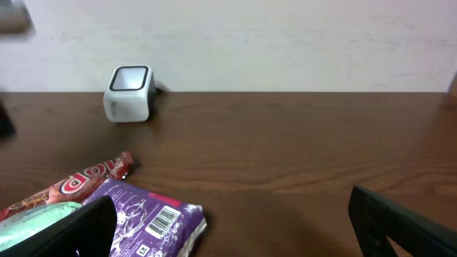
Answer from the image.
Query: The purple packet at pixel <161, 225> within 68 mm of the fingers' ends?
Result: nope
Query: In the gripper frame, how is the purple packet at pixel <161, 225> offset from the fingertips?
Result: 59 mm left, 94 mm down, 78 mm forward
